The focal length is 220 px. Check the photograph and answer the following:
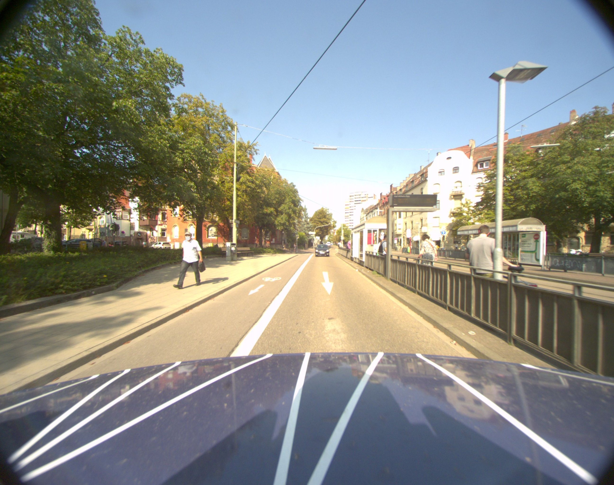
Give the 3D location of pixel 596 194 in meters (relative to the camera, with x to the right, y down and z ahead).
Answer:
(21.72, -3.78, 16.26)

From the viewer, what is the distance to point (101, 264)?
737cm

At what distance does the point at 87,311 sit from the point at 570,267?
18.6 m

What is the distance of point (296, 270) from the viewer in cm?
1265

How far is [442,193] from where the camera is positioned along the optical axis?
4357 centimetres

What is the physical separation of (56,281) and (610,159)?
3613 cm

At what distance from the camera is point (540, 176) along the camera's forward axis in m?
21.5

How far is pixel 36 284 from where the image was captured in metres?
4.66

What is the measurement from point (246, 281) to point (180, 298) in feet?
10.1

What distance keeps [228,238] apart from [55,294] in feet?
125

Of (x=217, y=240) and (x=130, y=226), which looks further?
(x=130, y=226)

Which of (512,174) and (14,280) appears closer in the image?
(14,280)

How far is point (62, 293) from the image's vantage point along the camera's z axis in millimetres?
4866

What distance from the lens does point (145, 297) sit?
5.86m

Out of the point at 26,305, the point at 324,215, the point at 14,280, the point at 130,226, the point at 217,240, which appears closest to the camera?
the point at 26,305

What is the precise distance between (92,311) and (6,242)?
908 inches

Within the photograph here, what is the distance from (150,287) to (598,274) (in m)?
18.0

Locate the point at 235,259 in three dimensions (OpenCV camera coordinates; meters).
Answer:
(-5.27, 1.05, 15.61)

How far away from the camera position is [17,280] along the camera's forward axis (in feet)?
15.2

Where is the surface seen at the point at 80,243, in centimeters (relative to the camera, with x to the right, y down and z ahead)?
(-2960, -17, 2801)

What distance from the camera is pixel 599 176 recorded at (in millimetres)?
16655

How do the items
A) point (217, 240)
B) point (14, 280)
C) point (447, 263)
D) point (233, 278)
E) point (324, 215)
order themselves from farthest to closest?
point (324, 215), point (217, 240), point (447, 263), point (233, 278), point (14, 280)

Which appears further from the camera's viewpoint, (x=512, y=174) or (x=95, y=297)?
(x=512, y=174)
